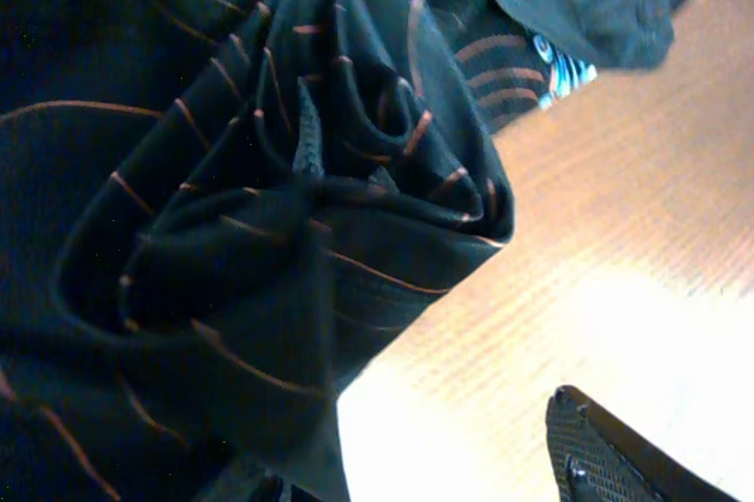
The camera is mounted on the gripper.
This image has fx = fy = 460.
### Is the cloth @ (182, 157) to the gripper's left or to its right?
left

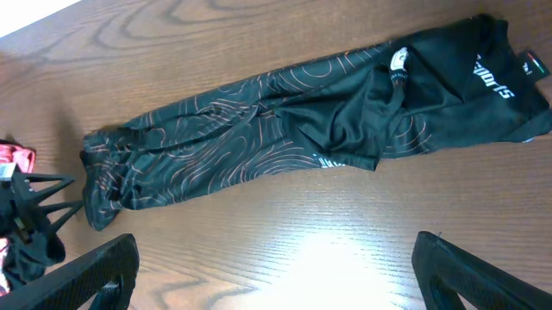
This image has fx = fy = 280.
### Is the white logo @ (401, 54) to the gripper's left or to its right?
right

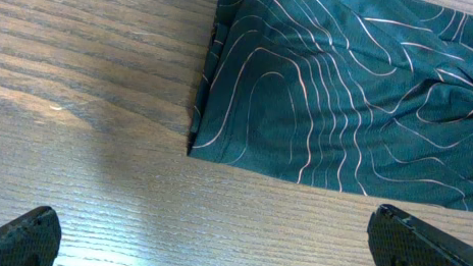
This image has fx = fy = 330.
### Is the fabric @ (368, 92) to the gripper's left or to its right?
right

